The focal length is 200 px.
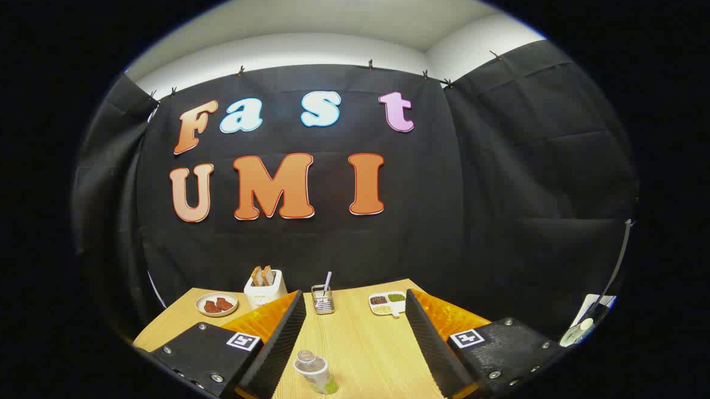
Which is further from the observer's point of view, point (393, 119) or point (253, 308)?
point (393, 119)

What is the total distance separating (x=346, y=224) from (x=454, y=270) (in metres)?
0.63

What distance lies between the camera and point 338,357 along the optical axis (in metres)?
0.33

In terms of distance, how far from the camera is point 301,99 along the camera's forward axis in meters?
0.80

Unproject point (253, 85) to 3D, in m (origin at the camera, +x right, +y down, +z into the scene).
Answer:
(-0.526, -0.697, 0.760)

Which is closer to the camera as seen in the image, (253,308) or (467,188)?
(253,308)

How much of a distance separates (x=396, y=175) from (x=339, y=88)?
574 millimetres

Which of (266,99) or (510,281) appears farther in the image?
(266,99)

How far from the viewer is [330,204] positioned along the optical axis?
78.4 centimetres

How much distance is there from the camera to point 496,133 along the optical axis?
71.2cm

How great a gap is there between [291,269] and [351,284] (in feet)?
0.88

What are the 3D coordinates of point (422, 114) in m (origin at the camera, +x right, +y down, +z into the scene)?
(0.351, -0.520, 0.908)

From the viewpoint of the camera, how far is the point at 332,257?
2.531ft

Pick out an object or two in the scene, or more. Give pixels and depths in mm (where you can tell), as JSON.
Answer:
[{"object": "divided white dish", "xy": [387, 303], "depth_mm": 589}, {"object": "small clear bottle", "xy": [315, 370]}, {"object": "wooden table", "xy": [365, 349], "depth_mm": 363}, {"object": "white toaster", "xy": [264, 292], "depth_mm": 462}]

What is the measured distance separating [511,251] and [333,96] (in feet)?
3.74

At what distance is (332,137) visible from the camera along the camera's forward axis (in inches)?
31.80

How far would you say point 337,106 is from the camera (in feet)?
2.70

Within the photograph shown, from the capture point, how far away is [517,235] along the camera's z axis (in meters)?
0.61
